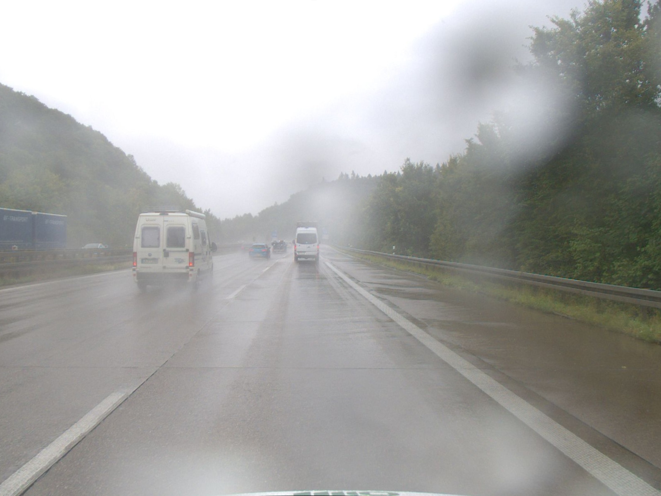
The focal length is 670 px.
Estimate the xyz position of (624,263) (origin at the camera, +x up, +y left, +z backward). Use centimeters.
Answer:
(-44, -874, -2012)

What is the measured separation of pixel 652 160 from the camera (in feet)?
63.2

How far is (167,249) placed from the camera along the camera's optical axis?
65.0ft

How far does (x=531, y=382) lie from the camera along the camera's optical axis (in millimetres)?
7745

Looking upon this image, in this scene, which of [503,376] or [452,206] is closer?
[503,376]

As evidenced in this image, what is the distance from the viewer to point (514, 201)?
3080 centimetres

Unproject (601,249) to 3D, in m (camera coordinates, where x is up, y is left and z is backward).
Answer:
(-0.03, -8.56, -21.32)

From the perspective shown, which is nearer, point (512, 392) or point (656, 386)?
point (512, 392)

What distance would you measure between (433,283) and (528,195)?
5.55m

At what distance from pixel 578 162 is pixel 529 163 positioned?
5.95 meters

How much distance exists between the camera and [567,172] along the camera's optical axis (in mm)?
24893

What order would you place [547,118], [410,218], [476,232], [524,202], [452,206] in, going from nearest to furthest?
[547,118]
[524,202]
[476,232]
[452,206]
[410,218]

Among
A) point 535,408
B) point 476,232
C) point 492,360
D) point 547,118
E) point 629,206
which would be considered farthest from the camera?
point 476,232

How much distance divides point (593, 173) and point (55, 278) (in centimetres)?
2147

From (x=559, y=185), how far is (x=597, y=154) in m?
2.48

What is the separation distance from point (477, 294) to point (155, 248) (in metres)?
10.2

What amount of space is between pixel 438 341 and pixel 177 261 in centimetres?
1086

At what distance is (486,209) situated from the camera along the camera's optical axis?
119 ft

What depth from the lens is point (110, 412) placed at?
244 inches

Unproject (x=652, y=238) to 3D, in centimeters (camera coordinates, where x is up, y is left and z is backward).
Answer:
(27, -929, -1957)

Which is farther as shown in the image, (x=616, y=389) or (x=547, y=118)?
(x=547, y=118)

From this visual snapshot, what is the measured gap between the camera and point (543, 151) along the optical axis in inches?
978

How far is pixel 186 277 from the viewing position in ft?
65.0
